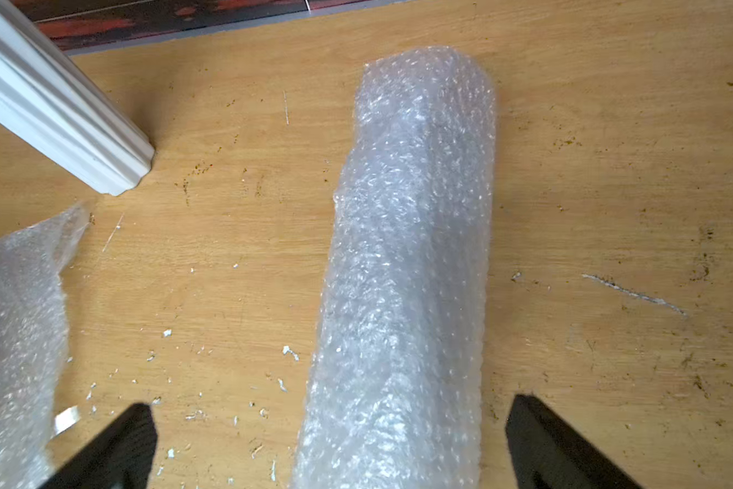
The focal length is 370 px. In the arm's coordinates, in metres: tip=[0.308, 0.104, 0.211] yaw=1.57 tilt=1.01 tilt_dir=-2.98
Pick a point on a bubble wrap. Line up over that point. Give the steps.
Bubble wrap: at (386, 472)
Where the gripper would land: (374, 431)
Error right in the picture ~ 0.005 m
Error up in the picture ~ -0.016 m
Picture right, in the arm's axes = (cos(yaw), sin(yaw)) = (cos(1.57), sin(1.57)) = (0.001, 1.000)
Picture up, in the arm's axes = (-sin(yaw), cos(yaw)) = (-1.000, 0.001)
Move = error right * picture right + error up * picture up = 0.005 * (0.001, 1.000) + (-0.016) * (-1.000, 0.001) = (0.016, 0.005) m
Goal = tip + move = (0.308, 0.104) + (0.016, 0.005) = (0.324, 0.109) m
Length of the move = sqrt(0.016**2 + 0.005**2) = 0.017 m
Lined up to begin with (within 0.02 m)? 0.017 < 0.02, so yes
